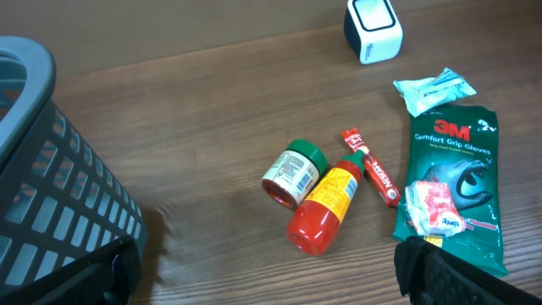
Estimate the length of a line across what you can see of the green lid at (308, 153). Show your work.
Physical size ≈ 6.1 cm
Edge pixels: (293, 141), (325, 166)
Apparent size = √((325 − 293)² + (166 − 141)²) = 41 px
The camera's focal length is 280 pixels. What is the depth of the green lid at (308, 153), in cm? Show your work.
Depth = focal length × physical size ÷ apparent size = 280 × 6.1 ÷ 41 = 41.7 cm
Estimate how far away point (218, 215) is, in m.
0.42
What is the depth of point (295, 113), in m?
0.52
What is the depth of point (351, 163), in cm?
40.6
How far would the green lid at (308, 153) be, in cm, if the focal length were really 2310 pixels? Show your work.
Depth = focal length × physical size ÷ apparent size = 2310 × 6.1 ÷ 41 = 343.7 cm
